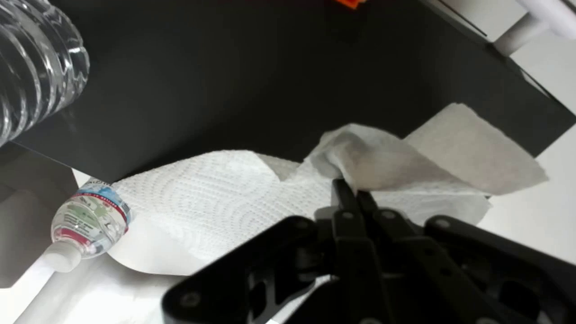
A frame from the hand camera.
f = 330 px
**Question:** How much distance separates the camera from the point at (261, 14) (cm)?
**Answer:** The camera is 17.2 centimetres from the point at (261, 14).

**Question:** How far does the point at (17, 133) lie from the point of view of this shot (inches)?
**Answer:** Roughly 5.7 inches from the viewpoint.

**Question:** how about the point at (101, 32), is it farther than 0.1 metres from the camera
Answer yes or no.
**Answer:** yes

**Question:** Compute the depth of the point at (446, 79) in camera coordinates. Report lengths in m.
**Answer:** About 0.185 metres from the camera.

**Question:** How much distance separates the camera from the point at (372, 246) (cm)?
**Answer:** Depth: 10.0 centimetres.

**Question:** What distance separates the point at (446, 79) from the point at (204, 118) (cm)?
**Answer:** Looks like 14.4 centimetres.

